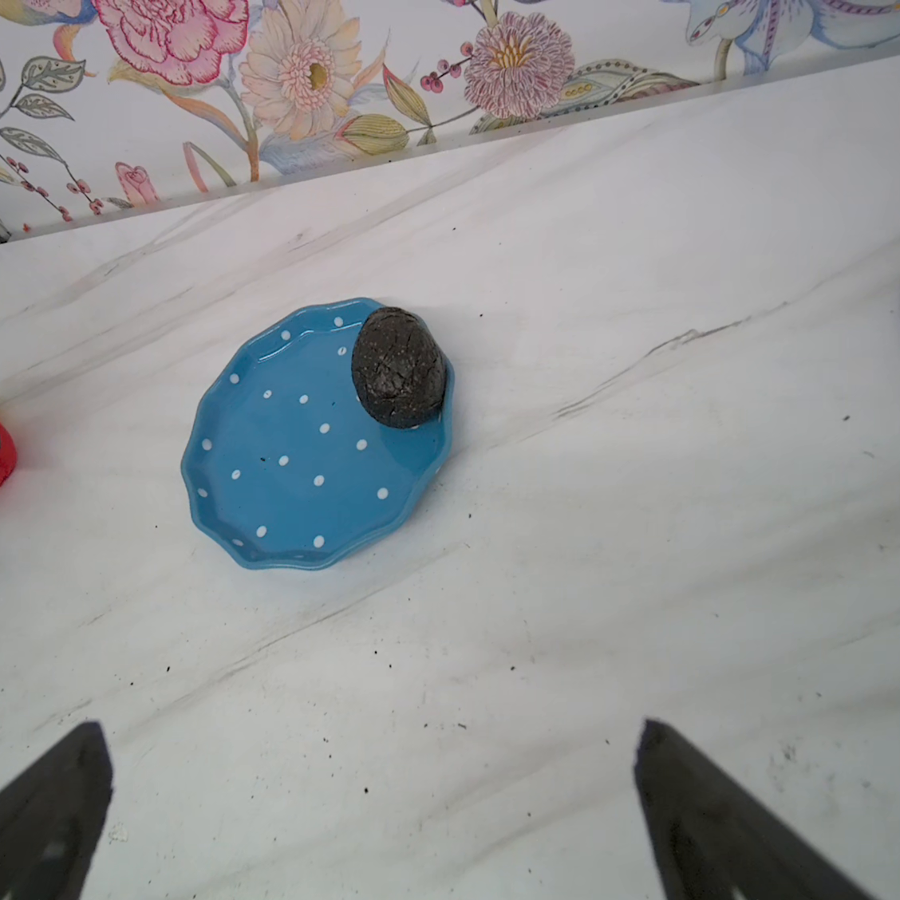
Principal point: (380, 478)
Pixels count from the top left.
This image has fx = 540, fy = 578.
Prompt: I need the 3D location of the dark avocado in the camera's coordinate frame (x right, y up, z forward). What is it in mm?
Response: (16, 50, 305)

